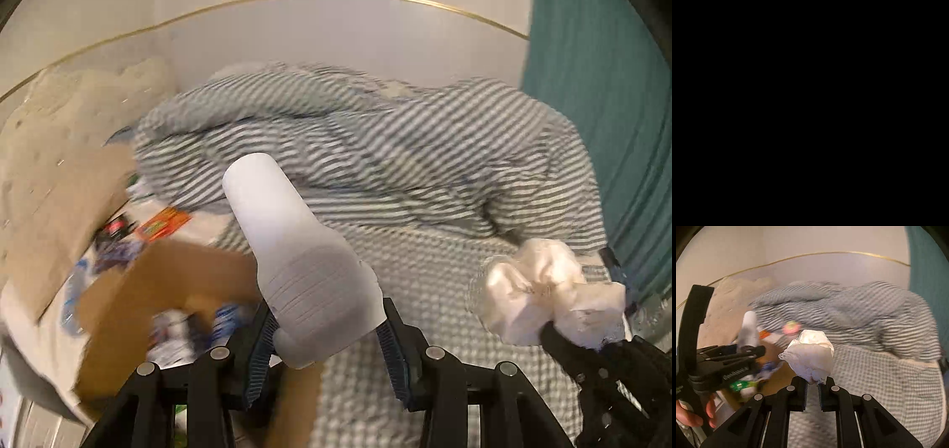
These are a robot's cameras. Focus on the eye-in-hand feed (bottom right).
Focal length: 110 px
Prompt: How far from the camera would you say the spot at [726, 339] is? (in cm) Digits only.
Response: 64.5

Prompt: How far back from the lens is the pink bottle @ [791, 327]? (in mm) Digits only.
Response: 508

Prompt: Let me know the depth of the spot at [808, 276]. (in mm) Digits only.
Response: 1232

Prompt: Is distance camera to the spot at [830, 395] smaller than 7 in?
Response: Yes.

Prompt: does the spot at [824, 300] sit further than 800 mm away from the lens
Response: No.

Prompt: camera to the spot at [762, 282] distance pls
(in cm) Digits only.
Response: 131.0

